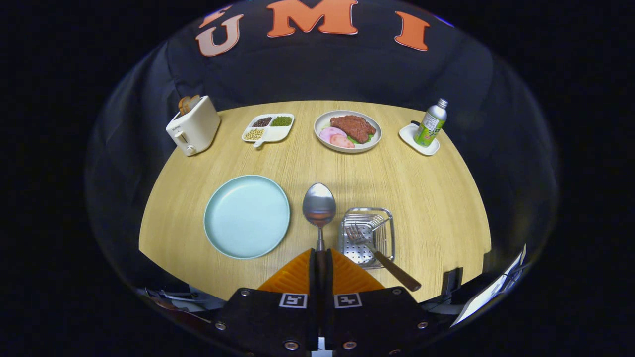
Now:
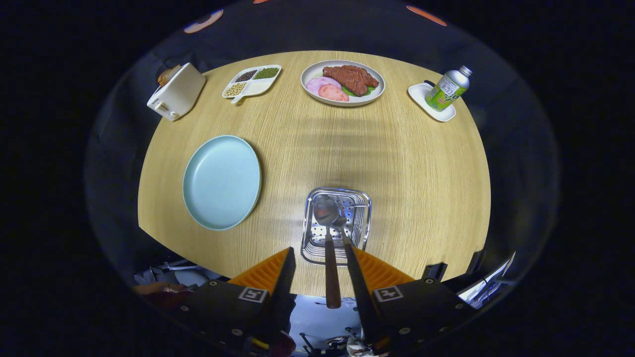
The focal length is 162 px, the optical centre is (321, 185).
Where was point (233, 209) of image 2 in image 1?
[261, 240]
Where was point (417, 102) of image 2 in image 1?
[407, 143]
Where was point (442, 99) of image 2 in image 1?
[427, 135]
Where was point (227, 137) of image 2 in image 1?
[253, 176]
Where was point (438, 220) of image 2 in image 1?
[443, 234]
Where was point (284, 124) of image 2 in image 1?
[303, 168]
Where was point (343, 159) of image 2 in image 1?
[357, 195]
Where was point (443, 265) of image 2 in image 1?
[459, 269]
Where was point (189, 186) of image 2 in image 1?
[210, 219]
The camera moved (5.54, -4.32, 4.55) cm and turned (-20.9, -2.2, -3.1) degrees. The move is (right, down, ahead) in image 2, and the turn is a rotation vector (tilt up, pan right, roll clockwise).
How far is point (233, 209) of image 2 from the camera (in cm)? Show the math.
Match in image 1: (261, 240)
Lens distortion: too large to triangulate
Depth by eye ≈ 27.2 cm
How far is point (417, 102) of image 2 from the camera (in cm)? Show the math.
Match in image 1: (407, 143)
Lens distortion: too large to triangulate
Depth by eye ≈ 30.0 cm
